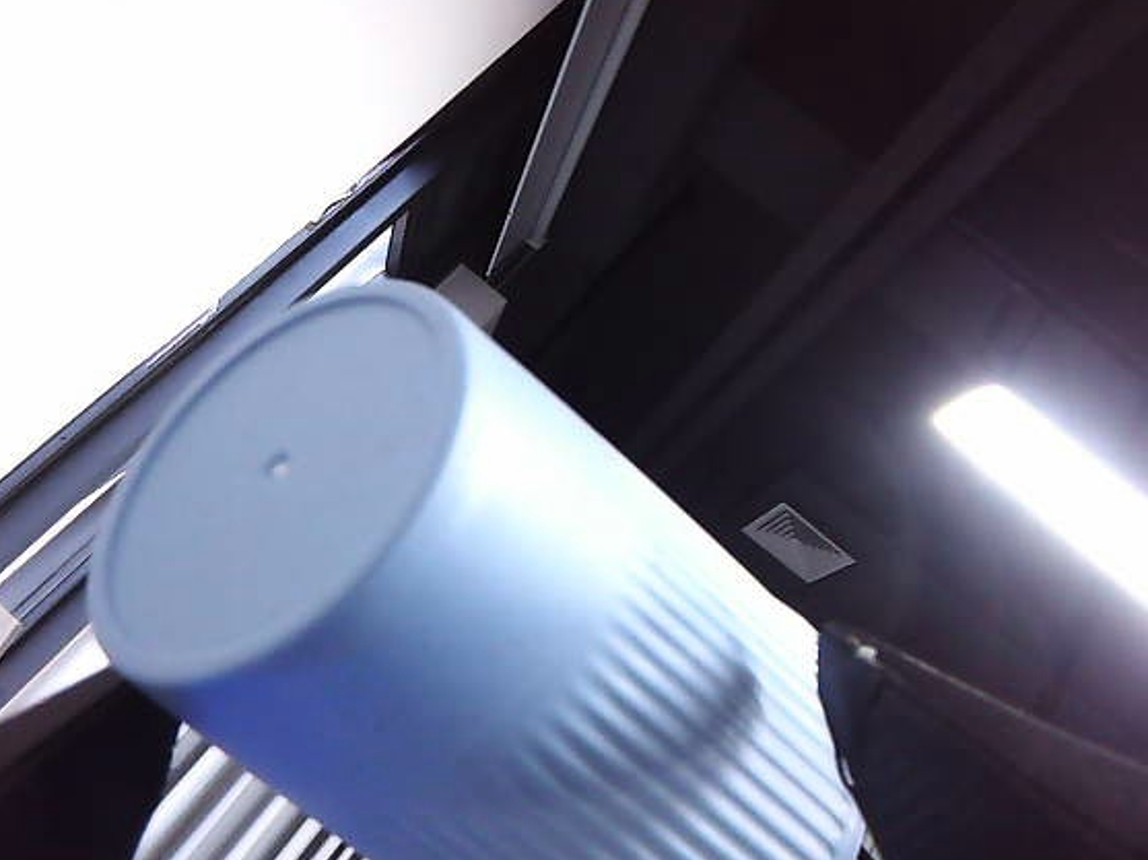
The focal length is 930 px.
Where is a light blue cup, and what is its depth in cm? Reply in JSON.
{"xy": [380, 566], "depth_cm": 9.6}
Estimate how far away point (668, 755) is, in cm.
11.2
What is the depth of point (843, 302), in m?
2.567
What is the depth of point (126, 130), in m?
1.107
